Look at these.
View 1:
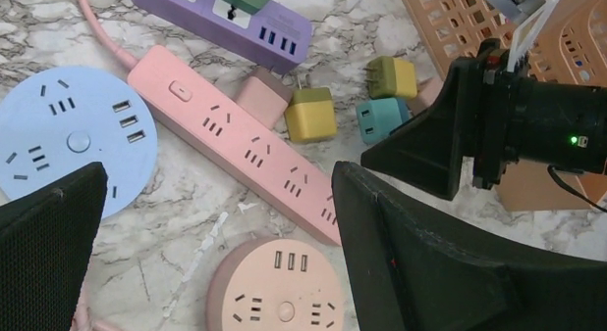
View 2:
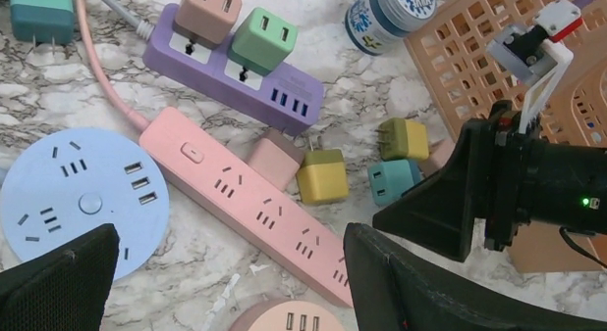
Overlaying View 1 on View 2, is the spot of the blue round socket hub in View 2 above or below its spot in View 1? below
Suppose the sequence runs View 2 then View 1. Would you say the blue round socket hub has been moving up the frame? yes
